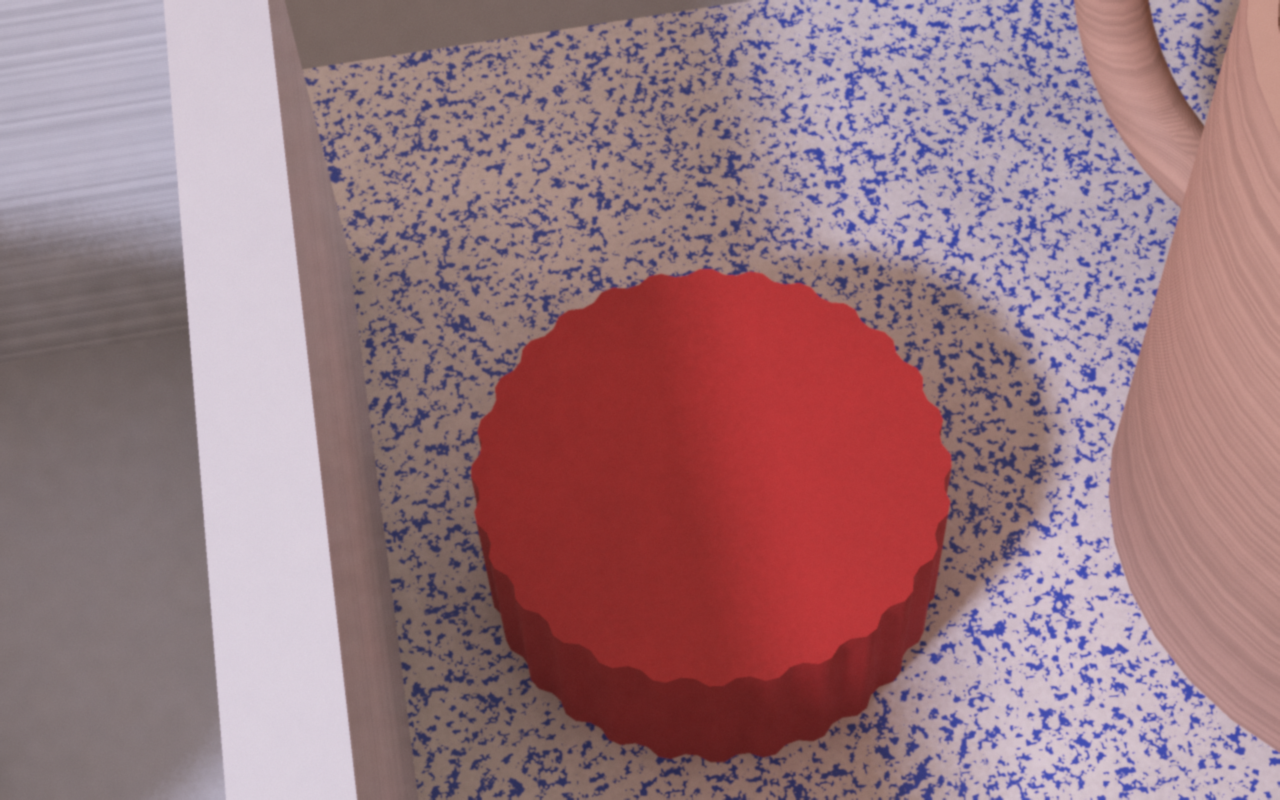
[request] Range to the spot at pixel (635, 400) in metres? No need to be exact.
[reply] I'd estimate 0.28 m.
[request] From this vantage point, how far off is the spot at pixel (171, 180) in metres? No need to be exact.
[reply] It's about 0.29 m away.
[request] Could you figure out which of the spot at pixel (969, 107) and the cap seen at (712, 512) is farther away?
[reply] The spot at pixel (969, 107) is more distant.
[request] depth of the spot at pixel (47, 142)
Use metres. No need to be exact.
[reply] Roughly 0.28 m.
